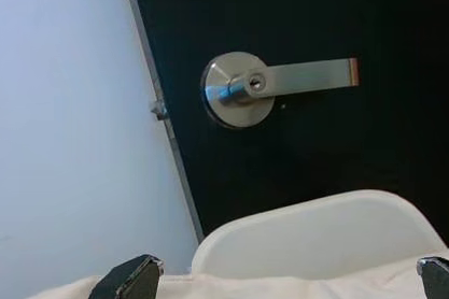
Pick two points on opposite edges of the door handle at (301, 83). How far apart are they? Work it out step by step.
Actual size ≈ 14.9 cm
Edge pixels: (203, 93), (357, 78)
Size in pixels = √((357 - 203)² + (93 - 78)²) = 155 px
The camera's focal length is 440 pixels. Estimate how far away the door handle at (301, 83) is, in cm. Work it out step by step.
Depth = focal length × actual size / size in pixels = 440 × 14.9 / 155 = 42.3 cm
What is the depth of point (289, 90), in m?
0.403
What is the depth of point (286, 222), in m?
0.412
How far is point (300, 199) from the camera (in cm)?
44.2
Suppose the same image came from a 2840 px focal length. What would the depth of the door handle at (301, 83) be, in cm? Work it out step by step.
Depth = focal length × actual size / size in pixels = 2840 × 14.9 / 155 = 273.0 cm
